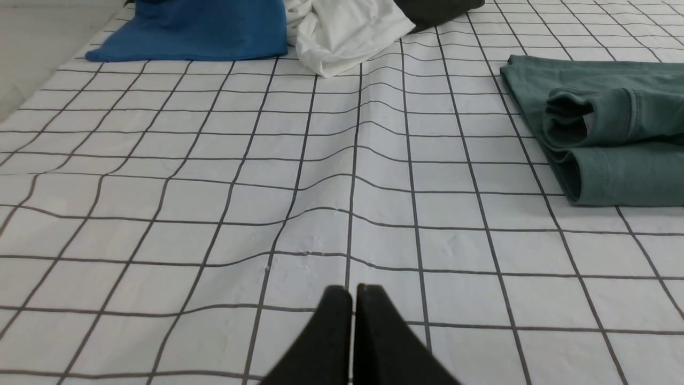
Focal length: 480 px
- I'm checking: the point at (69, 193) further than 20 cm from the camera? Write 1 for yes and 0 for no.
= 1
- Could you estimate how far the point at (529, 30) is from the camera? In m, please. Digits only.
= 0.619
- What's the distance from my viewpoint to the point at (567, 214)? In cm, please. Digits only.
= 33.7
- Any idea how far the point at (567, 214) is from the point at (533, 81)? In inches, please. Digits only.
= 7.9
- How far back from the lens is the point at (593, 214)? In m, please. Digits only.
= 0.338
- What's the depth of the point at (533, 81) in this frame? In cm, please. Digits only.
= 48.6
